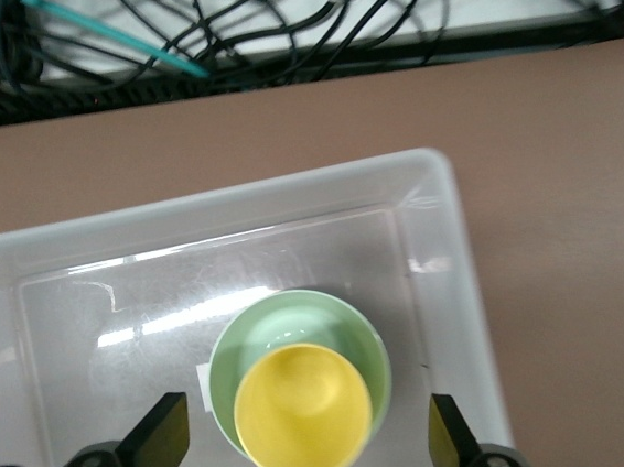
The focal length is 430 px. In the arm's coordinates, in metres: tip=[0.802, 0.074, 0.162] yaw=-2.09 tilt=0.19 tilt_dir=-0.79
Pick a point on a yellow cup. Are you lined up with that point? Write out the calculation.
Yellow cup: at (303, 401)
Going straight down, the gripper lands at: (311, 368)
Offset right in the image ≈ -0.005 m
Offset up in the image ≈ -0.023 m
Image right, in the arm's axes = (cos(yaw), sin(yaw)) = (cos(-2.09), sin(-2.09)) = (-0.496, -0.868)
Image up, in the arm's axes = (-sin(yaw), cos(yaw)) = (0.868, -0.496)
Move = offset right × image right + offset up × image up = -0.005 × (-0.496, -0.868) + (-0.023) × (0.868, -0.496) = (-0.017, 0.016) m
New position = tip + move = (0.802, 0.074) + (-0.017, 0.016) = (0.785, 0.090) m
Length of the move = √((-0.017)² + 0.016²) = 0.023 m
Lined up (within 0.02 m)? 0.023 ≥ 0.02, so no
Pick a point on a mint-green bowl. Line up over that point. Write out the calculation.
Mint-green bowl: at (291, 316)
Going straight down, the gripper lands at: (311, 368)
Offset right in the image ≈ -0.014 m
Offset up in the image ≈ 0.036 m
Image right, in the arm's axes = (cos(yaw), sin(yaw)) = (cos(-2.09), sin(-2.09)) = (-0.496, -0.868)
Image up, in the arm's axes = (-sin(yaw), cos(yaw)) = (0.868, -0.496)
Move = offset right × image right + offset up × image up = -0.014 × (-0.496, -0.868) + 0.036 × (0.868, -0.496) = (0.038, -0.006) m
New position = tip + move = (0.802, 0.074) + (0.038, -0.006) = (0.840, 0.068) m
Length of the move = √(0.038² + (-0.006)²) = 0.038 m
Already lined up (within 0.02 m)? 0.038 ≥ 0.02, so no
